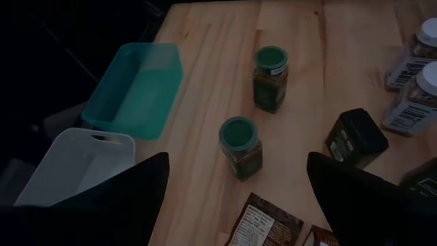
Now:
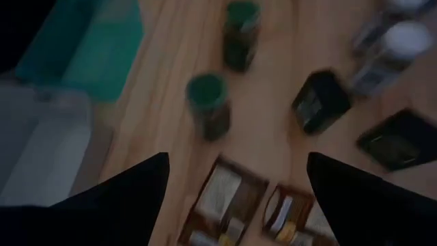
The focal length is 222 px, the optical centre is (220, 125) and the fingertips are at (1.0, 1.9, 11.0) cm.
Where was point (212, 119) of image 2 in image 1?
[243, 160]
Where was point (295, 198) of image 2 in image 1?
[331, 241]
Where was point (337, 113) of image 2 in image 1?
[373, 153]
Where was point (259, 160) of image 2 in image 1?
[292, 199]
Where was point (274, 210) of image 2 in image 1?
out of view
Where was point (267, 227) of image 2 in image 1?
out of view
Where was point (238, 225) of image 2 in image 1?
out of view
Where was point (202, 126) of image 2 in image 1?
[234, 167]
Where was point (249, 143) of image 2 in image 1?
[281, 183]
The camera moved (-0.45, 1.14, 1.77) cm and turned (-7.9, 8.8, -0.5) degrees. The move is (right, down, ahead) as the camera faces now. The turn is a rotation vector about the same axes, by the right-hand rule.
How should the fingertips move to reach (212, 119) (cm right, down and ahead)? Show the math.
Same point in image 1: (243, 160)
Lens distortion: small
Corrected for the turn = (243, 160) rotated by (7.9, -8.8, 0.5) degrees = (209, 129)
Disparity in y = 129 - 119 = 10 px
Pixels from centre = 129 - 125 = 4 px
Depth = (focal length * move down - pixels from centre * move ahead) / disparity = (222 * 1.14 - 4 * 1.77) / 10 = (253.08 - 7.08) / 10 = 246 / 10 = 24.6 cm
Right of the camera = (x - centre x) * depth / focal length = (212 - 220) * 24.6 / 222 = -0.9 cm
Down from the camera = (y - centre y) * depth / focal length = (119 - 125) * 24.6 / 222 = -0.7 cm
Offset = (right, down, depth) - fingertips = (-0.9, -0.7, 24.6) - (1.0, 1.9, 11.0) = (-1.9, -2.6, 13.6) cm
Is that point where the fingertips would close? no
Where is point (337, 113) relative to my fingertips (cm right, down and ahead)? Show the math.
Same point in image 1: (373, 153)
Lens distortion: small
Corrected for the turn = (373, 153) rotated by (7.9, -8.8, 0.5) degrees = (326, 122)
Disparity in x = 326 - 337 = -11 px
Pixels from centre = 326 - 220 = 106 px
Depth = (focal length * move right - pixels from centre * move ahead) / disparity = (222 * (-0.45) - 106 * 1.77) / (-11) = (-99.9 - 187.62) / (-11) = -287.52 / (-11) = 26.1 cm
Right of the camera: about 13.9 cm
Down from the camera: about -1.4 cm
Offset = (right, down, depth) - fingertips = (13.9, -1.4, 26.1) - (1.0, 1.9, 11.0) = (12.9, -3.3, 15.1) cm
Is that point where the fingertips would close? no
